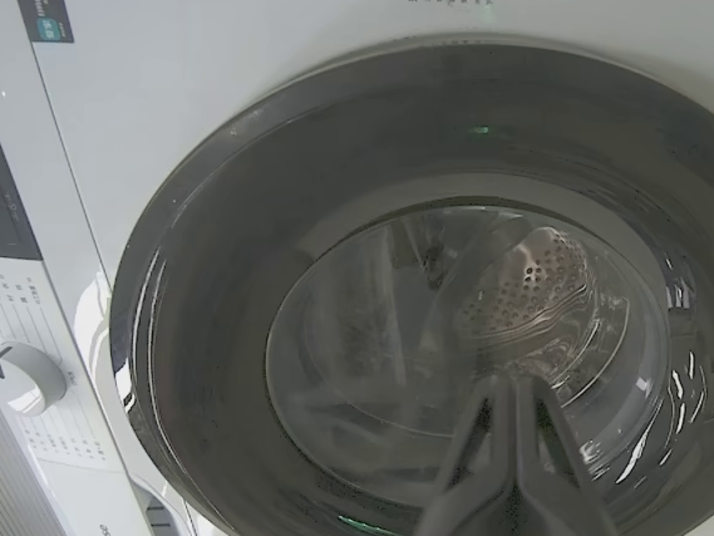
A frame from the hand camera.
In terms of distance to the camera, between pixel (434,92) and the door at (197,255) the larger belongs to the door at (197,255).
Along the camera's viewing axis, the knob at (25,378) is 48.7 centimeters out.
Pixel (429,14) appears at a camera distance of 35.3 centimeters.
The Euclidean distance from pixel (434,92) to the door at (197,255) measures 16.4 centimeters.
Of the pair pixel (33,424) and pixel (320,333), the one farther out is pixel (33,424).
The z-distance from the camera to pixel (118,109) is 40.0 centimeters.
